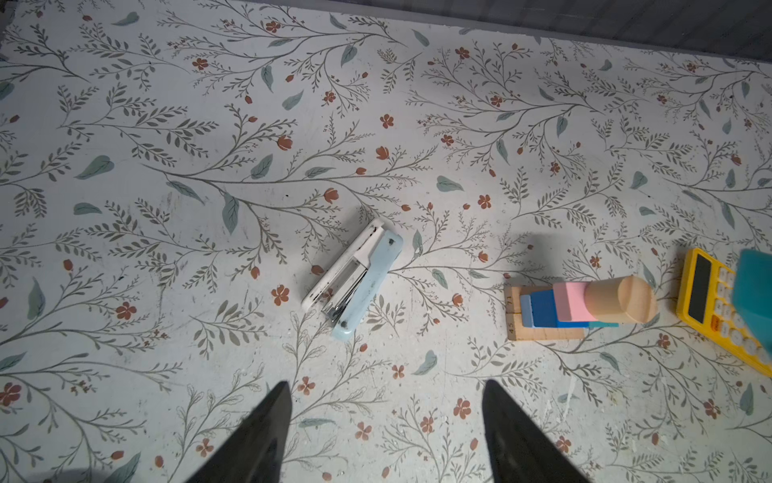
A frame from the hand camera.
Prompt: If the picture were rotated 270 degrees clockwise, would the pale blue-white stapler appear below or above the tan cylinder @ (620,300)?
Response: below

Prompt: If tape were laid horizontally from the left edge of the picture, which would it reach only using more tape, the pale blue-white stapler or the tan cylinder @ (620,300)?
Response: the tan cylinder

